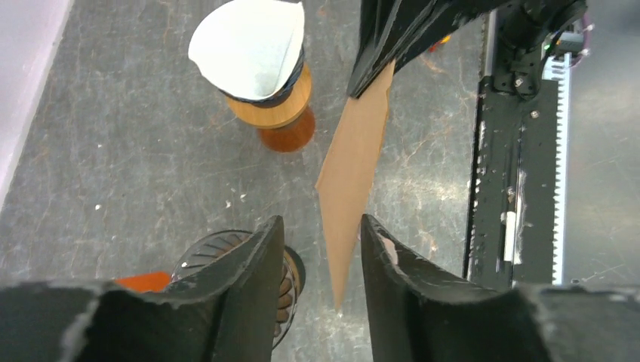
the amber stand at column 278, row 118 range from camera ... 361 millimetres
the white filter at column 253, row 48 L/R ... left
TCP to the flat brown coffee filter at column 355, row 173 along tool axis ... 53 millimetres
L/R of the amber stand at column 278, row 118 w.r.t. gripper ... left
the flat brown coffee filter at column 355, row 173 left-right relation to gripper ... right
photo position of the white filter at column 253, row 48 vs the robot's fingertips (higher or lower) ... higher
